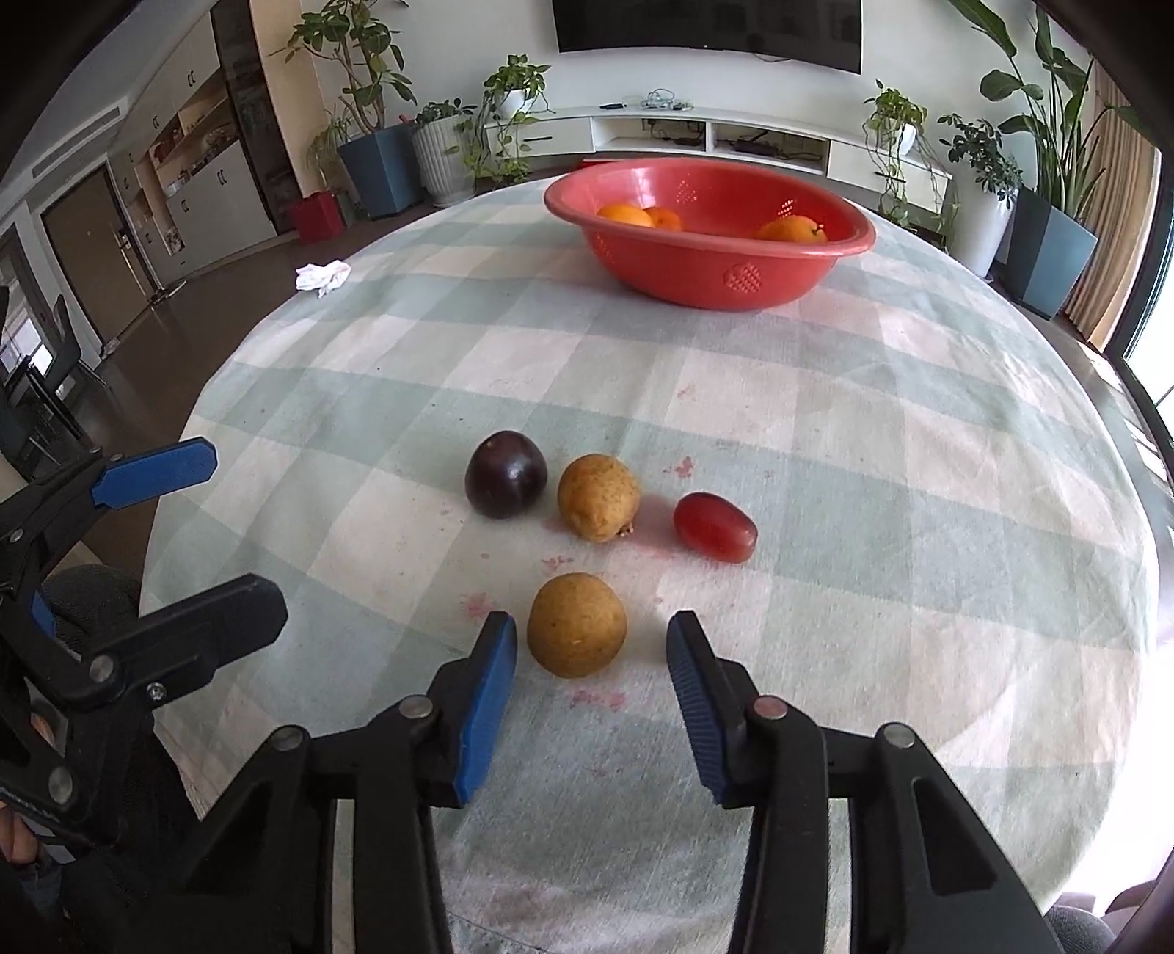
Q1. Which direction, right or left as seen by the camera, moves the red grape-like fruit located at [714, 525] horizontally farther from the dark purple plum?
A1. right

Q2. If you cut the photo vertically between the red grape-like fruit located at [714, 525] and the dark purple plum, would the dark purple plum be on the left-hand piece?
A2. yes

